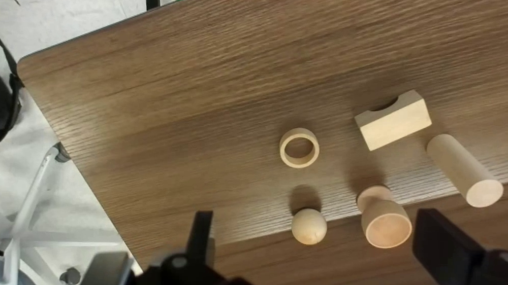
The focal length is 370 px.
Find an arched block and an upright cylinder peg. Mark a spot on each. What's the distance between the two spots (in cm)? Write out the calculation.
Arched block: at (394, 120), depth: about 35.3 cm
Upright cylinder peg: at (465, 169), depth: about 33.4 cm
Difference across the image: about 7.3 cm
Depth difference = 35.3 - 33.4 = 1.9 cm
Distance = sqrt(difference across the image^2 + depth difference^2) = sqrt(7.3^2 + 1.9^2) = 7.5 cm
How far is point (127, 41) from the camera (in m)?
0.35
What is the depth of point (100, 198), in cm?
45.2
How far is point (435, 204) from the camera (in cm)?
43.7
